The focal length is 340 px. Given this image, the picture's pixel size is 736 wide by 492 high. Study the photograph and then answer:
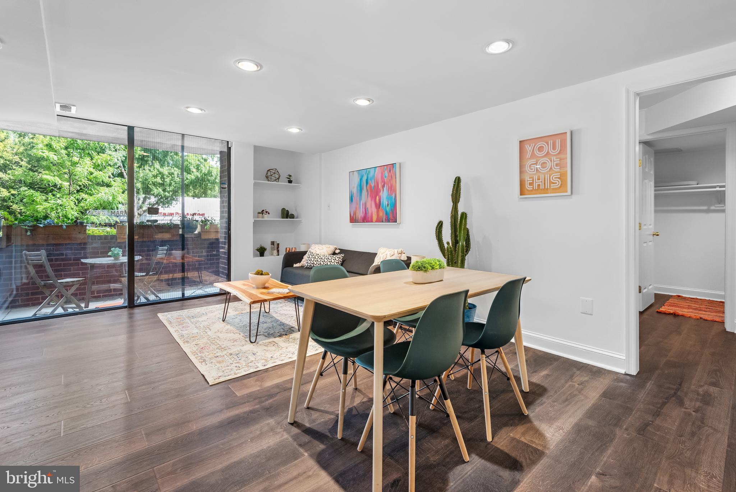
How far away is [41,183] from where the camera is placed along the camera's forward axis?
13.2 ft

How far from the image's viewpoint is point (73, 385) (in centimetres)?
247

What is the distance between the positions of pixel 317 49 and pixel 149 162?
3498mm

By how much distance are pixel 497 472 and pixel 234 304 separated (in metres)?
4.07

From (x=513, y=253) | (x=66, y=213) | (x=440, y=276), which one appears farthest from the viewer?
(x=66, y=213)

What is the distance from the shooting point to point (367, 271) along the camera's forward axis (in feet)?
16.0

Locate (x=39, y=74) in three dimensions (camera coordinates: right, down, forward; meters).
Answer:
(-2.56, -1.33, 2.68)

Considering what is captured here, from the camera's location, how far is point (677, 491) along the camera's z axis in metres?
1.51

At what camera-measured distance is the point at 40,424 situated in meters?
2.01

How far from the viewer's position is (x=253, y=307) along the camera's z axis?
186 inches

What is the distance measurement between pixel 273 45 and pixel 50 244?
389 centimetres

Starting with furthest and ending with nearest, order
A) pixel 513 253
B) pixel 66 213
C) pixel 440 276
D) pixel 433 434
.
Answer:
pixel 66 213
pixel 513 253
pixel 440 276
pixel 433 434

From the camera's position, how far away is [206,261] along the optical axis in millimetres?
5211

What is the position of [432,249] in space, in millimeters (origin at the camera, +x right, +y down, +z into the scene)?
(807, 45, 4305)

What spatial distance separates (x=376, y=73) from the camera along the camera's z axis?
9.09 feet

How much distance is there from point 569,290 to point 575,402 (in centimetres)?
110

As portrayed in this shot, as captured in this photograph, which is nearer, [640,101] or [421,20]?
[421,20]

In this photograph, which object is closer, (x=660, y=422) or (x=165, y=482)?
(x=165, y=482)

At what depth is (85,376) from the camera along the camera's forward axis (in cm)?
261

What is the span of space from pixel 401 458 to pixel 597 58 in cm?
295

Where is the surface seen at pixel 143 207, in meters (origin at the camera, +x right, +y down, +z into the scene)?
(-3.04, -0.52, 4.67)

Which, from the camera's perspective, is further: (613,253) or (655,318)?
(655,318)

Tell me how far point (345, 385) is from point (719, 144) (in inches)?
240
